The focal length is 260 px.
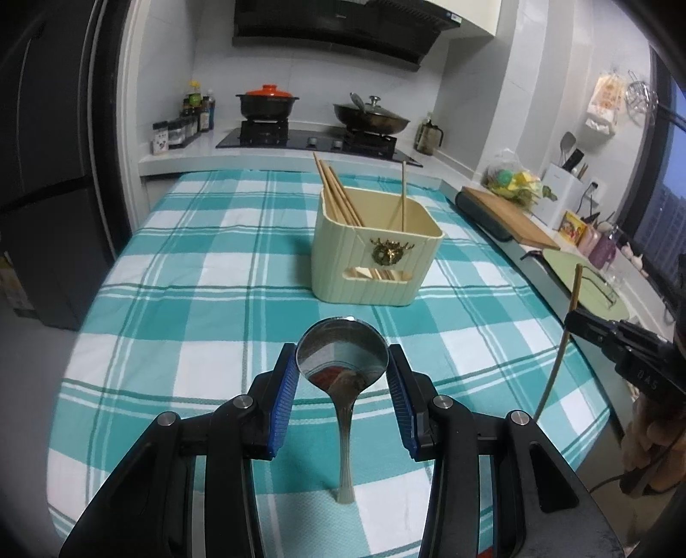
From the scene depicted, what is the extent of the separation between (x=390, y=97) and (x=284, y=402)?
4.774ft

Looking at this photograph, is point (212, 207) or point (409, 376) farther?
point (212, 207)

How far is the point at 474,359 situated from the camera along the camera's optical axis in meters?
0.332

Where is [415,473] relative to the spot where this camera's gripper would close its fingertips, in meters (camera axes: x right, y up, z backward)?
(0.074, -0.153, -0.076)

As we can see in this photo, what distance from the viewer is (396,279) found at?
35.9cm

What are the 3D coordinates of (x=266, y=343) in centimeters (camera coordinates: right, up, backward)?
(-8.7, -7.0, -30.0)

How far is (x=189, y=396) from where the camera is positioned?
22.6cm

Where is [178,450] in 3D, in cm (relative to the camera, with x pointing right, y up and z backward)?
(-4.6, -4.7, -5.4)

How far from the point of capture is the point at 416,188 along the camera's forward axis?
33.21 inches

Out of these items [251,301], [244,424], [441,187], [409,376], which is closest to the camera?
[244,424]

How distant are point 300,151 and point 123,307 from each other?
27.62 inches

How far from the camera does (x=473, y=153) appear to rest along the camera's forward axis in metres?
0.943

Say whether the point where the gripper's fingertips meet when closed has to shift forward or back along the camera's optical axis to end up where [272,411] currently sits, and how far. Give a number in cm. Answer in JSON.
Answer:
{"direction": "back", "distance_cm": 5.6}

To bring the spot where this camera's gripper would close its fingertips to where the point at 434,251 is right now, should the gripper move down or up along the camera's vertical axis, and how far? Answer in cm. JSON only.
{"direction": "up", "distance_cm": 7.8}

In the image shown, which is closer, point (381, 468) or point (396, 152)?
point (381, 468)

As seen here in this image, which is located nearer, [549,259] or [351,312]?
[351,312]

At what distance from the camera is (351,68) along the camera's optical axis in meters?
0.969

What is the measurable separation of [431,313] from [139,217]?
0.871m

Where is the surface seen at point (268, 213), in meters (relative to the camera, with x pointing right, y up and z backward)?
(-0.154, 0.152, -0.538)

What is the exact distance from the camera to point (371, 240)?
30.4 centimetres

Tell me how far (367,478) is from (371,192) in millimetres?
381

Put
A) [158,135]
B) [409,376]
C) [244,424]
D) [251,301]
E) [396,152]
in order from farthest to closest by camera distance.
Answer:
[396,152] → [158,135] → [251,301] → [409,376] → [244,424]

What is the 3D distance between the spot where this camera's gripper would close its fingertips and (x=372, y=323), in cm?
22.7

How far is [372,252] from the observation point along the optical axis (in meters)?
0.318

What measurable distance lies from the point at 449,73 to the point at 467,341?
4.530ft

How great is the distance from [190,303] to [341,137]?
1.039 meters

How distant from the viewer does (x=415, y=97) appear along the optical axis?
111.0cm
